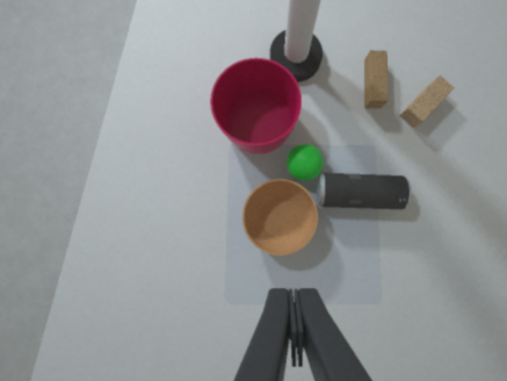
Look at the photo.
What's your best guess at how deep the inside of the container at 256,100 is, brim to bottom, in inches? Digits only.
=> 3.2
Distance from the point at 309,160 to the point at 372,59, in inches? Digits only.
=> 8.1
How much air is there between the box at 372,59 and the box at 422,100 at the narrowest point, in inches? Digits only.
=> 1.3
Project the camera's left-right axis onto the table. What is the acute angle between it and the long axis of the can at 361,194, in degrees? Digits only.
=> 3
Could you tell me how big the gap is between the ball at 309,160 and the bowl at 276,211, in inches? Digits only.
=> 0.5
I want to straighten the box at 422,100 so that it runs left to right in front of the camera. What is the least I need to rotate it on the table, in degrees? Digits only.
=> 45
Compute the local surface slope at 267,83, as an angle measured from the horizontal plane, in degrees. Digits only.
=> 84
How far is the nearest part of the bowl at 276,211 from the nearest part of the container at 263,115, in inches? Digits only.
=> 1.8
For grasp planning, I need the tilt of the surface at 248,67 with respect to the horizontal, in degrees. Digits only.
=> 86
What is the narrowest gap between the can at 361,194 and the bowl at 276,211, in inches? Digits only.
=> 0.4
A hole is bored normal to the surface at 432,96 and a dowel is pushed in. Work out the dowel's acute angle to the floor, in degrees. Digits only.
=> 89
